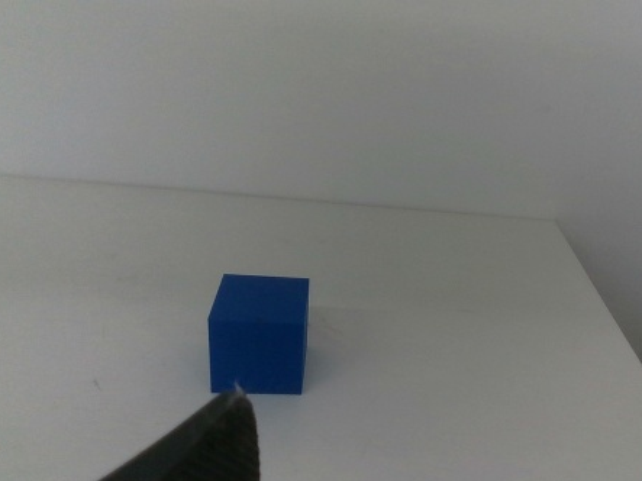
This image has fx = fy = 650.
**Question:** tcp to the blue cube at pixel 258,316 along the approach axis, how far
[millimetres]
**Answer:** 229 millimetres

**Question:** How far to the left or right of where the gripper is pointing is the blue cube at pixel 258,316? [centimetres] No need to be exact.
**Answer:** 10 centimetres to the left

